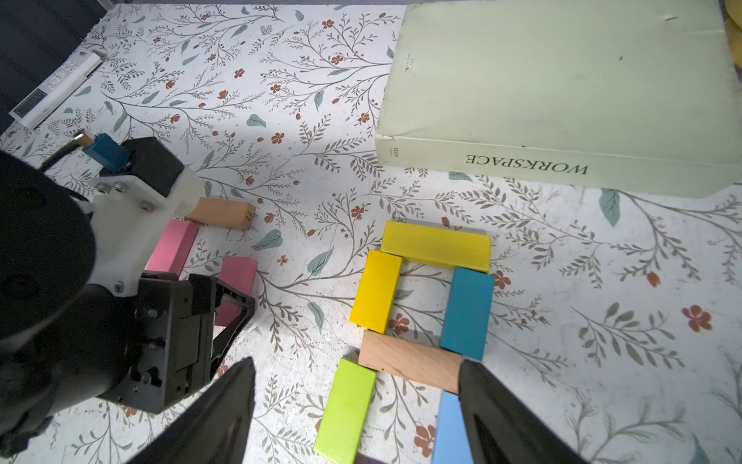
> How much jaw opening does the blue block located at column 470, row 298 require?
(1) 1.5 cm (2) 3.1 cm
(2) 3.1 cm
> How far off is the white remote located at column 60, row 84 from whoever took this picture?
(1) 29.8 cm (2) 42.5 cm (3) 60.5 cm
(2) 42.5 cm
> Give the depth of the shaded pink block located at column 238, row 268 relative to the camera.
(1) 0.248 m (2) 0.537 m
(1) 0.248 m
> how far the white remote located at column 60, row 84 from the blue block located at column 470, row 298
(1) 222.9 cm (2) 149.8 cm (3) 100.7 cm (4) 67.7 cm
(4) 67.7 cm
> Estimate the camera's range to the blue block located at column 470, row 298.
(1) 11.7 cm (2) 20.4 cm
(2) 20.4 cm
